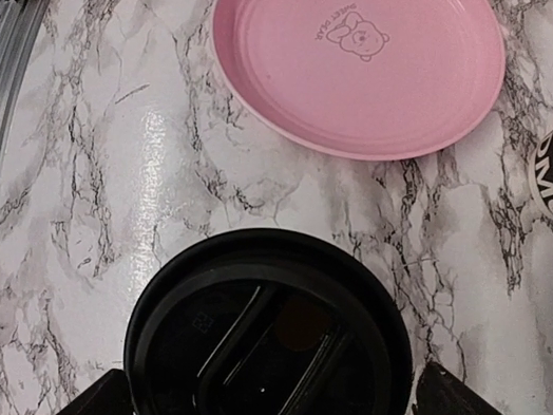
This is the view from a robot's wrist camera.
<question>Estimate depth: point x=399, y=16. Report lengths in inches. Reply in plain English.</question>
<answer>Along the camera's viewing axis, point x=399, y=16 is 9.0 inches out.</answer>
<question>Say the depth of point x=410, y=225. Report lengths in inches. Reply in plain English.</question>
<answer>The camera sees point x=410, y=225 at a depth of 8.3 inches.</answer>
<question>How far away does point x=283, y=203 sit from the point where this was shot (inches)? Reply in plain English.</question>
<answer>The depth of point x=283, y=203 is 8.6 inches.</answer>
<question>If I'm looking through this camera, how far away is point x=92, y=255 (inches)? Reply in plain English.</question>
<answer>The distance between the lens and point x=92, y=255 is 8.8 inches.</answer>
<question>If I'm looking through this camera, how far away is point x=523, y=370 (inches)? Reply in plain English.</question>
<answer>Seen from the camera, point x=523, y=370 lies at a depth of 7.4 inches.</answer>
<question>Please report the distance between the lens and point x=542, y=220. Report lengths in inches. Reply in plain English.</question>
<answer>The z-distance from the camera to point x=542, y=220 is 8.0 inches.</answer>
